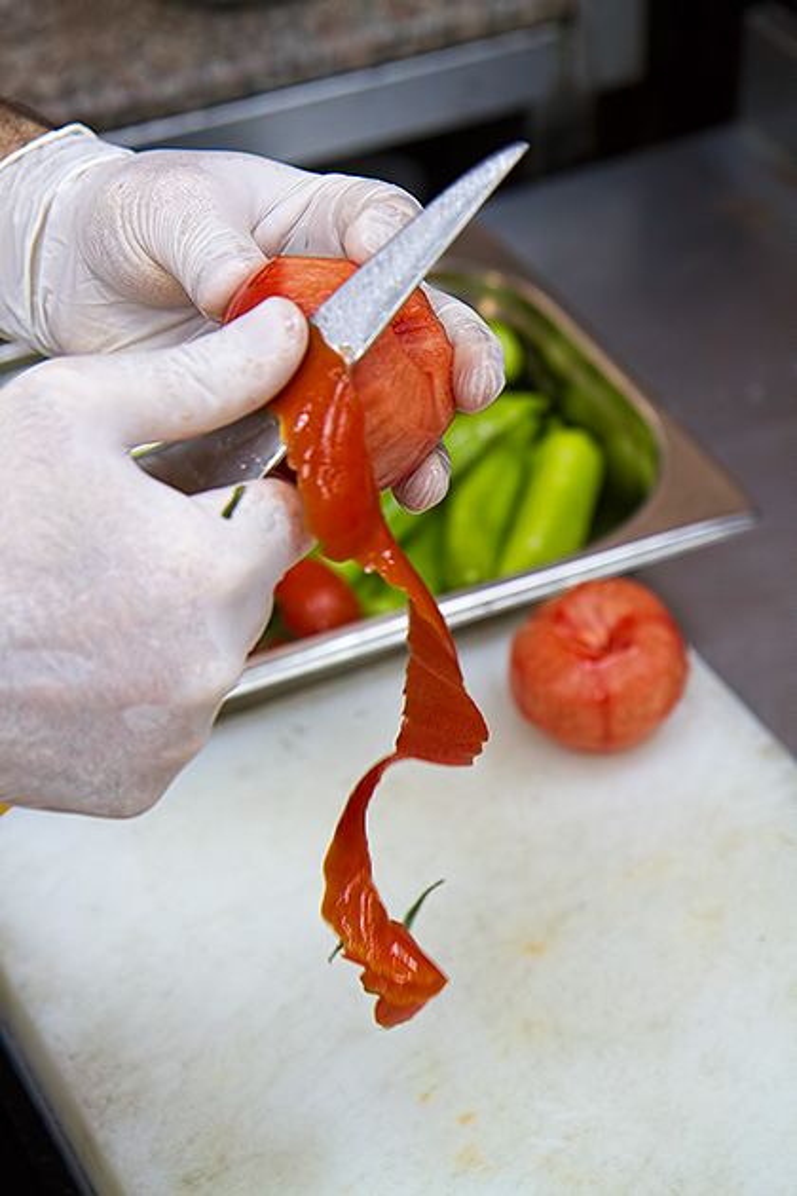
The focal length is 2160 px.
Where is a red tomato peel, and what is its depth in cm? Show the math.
Position in the image: (429, 669)
Endpoints: (298, 259), (412, 1016)
Span in pixels = √((412 - 298)² + (1016 - 259)²) = 766 px
Real span ≈ 26.3 cm
Depth = focal length · real span / span in pixels = 2160 · 26.3 / 766 = 74.2 cm
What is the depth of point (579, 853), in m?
0.924
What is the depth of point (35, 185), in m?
0.874
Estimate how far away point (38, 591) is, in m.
0.703
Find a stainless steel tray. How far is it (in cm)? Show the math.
Position in the image: (642, 462)
Endpoints: (224, 709), (653, 405)
Span in pixels = √((653 - 224)² + (709 - 405)²) = 526 px
Real span ≈ 24.7 cm
Depth = focal length · real span / span in pixels = 2160 · 24.7 / 526 = 101.4 cm
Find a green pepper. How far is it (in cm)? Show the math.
Position in the image: (482, 513)
Endpoints: (454, 589), (511, 437)
Span in pixels = √((511 - 454)² + (589 - 437)²) = 162 px
Real span ≈ 8.1 cm
Depth = focal length · real span / span in pixels = 2160 · 8.1 / 162 = 108.0 cm
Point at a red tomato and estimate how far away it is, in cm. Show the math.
Position in the image: (386, 367)
Endpoints: (287, 257), (439, 439)
Span in pixels = √((439 - 287)² + (439 - 257)²) = 237 px
Real span ≈ 8.3 cm
Depth = focal length · real span / span in pixels = 2160 · 8.3 / 237 = 75.6 cm
